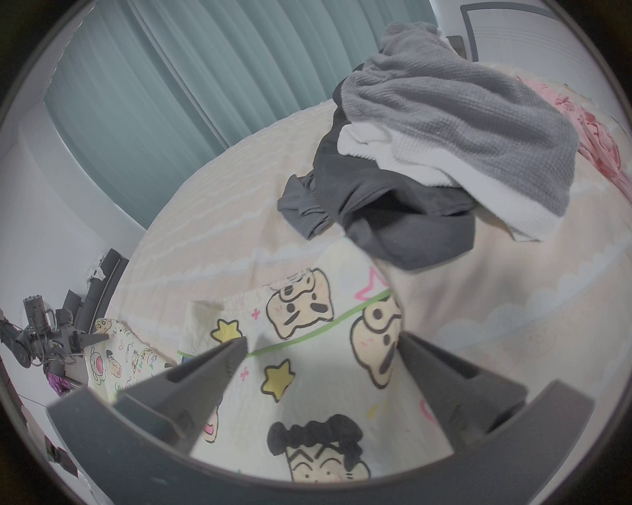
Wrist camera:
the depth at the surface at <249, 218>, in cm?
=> 20.6
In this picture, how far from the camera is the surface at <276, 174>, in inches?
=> 10.1
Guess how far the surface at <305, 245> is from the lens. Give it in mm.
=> 135
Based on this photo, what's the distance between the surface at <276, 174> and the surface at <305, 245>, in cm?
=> 18.0
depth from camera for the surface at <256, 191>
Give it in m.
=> 0.247
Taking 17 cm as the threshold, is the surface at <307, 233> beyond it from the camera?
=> No.
